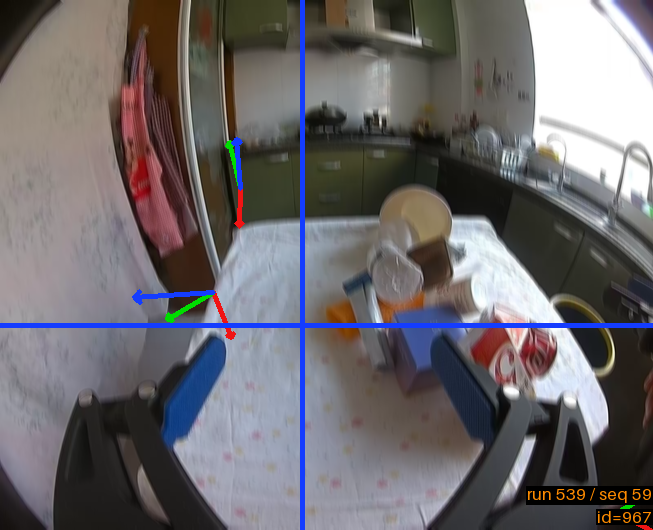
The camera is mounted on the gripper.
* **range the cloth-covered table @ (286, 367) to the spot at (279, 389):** 3.0 cm
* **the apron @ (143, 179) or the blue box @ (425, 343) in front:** the blue box
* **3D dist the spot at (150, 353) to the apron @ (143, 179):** 85.7 cm
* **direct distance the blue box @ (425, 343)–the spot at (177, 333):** 132.4 cm
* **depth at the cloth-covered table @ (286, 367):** 27.0 cm
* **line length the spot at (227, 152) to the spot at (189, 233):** 65.6 cm
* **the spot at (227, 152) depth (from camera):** 135.7 cm
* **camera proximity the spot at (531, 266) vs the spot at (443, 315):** the spot at (443, 315)
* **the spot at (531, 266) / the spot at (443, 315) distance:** 89.9 cm
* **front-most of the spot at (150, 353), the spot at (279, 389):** the spot at (279, 389)
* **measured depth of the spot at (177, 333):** 116.4 cm
